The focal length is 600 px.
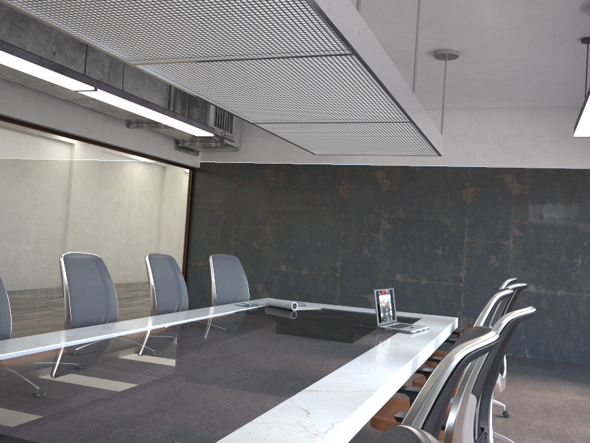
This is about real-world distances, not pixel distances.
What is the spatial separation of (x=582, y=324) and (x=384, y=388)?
6216mm

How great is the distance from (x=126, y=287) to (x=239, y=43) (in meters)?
6.08

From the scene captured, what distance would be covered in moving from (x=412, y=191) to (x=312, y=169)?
158 cm

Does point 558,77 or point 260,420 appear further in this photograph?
point 558,77

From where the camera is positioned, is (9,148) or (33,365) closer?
(33,365)

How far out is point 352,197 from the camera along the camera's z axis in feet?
29.4

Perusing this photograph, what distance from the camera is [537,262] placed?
315 inches

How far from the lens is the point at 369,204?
8874 mm

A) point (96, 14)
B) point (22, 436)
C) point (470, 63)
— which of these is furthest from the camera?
point (470, 63)

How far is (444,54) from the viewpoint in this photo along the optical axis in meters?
6.05

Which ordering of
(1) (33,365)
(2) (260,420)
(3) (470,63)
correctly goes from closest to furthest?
(2) (260,420), (1) (33,365), (3) (470,63)

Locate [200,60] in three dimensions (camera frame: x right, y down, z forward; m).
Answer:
(-0.52, -0.88, 3.33)

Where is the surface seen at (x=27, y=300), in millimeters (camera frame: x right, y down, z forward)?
(-2991, 887, 6812)

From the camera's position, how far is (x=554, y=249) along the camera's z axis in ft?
26.0

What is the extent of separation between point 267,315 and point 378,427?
1803 mm

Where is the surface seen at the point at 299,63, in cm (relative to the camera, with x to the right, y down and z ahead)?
(3, -87, 332)

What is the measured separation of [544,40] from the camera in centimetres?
557

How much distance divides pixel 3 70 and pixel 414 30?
3706 mm

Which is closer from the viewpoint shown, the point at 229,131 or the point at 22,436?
the point at 22,436

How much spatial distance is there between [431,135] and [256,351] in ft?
9.65

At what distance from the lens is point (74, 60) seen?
229 inches

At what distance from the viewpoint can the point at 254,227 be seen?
31.2 feet

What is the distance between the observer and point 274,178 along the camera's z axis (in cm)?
944
